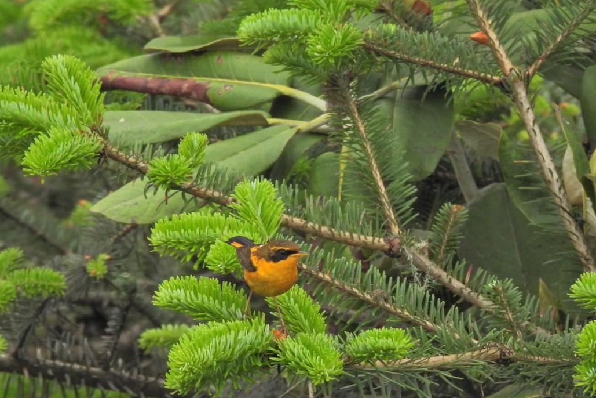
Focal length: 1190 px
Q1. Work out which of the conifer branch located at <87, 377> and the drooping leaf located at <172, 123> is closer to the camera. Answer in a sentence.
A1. When the conifer branch located at <87, 377> and the drooping leaf located at <172, 123> are compared by distance to the camera, the closer is the drooping leaf.

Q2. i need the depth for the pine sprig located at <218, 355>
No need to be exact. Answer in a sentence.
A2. The estimated depth of the pine sprig located at <218, 355> from the camera is 1.0 m.

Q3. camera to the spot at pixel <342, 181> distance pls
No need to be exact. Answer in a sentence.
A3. The depth of the spot at pixel <342, 181> is 1.3 m.

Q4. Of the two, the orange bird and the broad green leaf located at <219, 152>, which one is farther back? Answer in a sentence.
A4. Of the pair the orange bird and the broad green leaf located at <219, 152>, the one farther out is the broad green leaf.

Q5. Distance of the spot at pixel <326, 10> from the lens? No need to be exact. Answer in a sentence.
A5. The spot at pixel <326, 10> lies at roughly 1.2 m from the camera.

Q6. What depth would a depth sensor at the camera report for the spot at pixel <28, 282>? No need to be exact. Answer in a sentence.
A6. From the viewpoint of this photo, the spot at pixel <28, 282> is 1.5 m away.

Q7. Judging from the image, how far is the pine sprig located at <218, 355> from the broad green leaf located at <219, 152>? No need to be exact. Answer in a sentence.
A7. The straight-line distance between the pine sprig located at <218, 355> and the broad green leaf located at <219, 152> is 0.4 m.

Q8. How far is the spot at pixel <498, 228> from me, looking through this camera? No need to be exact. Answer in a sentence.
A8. The camera sees the spot at pixel <498, 228> at a depth of 1.3 m.

